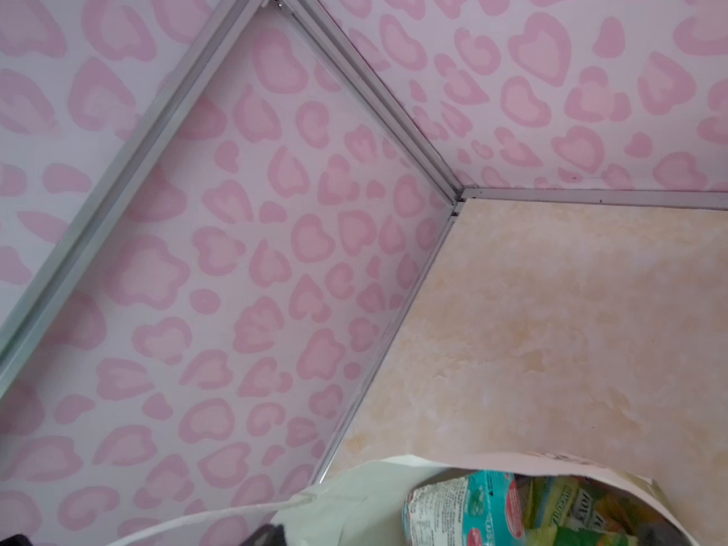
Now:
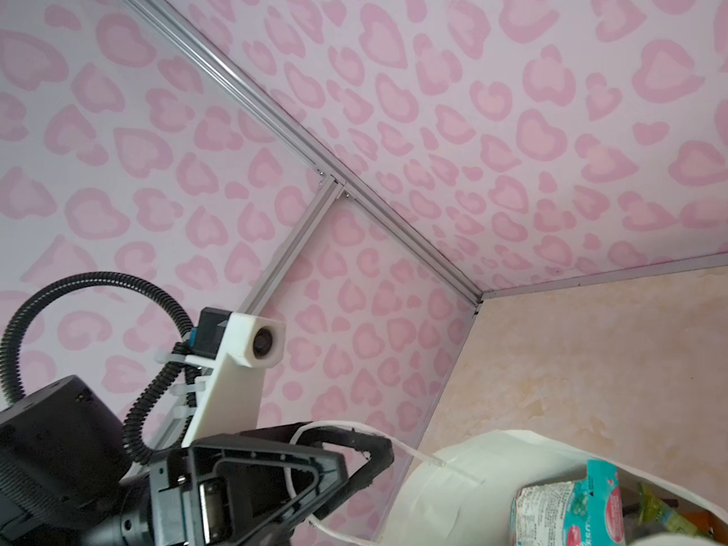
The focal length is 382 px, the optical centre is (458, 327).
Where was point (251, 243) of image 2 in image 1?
[114, 62]
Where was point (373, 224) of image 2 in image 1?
[322, 65]
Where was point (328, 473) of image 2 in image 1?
moved
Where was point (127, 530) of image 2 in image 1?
moved
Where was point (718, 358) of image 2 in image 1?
out of view
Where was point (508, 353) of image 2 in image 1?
[498, 279]
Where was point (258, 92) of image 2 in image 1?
out of view
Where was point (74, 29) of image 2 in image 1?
out of view
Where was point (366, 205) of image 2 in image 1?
[311, 29]
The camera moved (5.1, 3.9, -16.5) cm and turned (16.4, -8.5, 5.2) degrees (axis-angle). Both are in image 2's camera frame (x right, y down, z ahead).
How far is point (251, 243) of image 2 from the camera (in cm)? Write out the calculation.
In image 1: (114, 62)
Lens distortion: small, but non-square pixels can throw off triangulation
Estimated depth ≈ 68.4 cm
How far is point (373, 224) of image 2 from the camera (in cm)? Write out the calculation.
In image 1: (322, 65)
Lens distortion: small, but non-square pixels can throw off triangulation
Estimated depth ≈ 81.6 cm
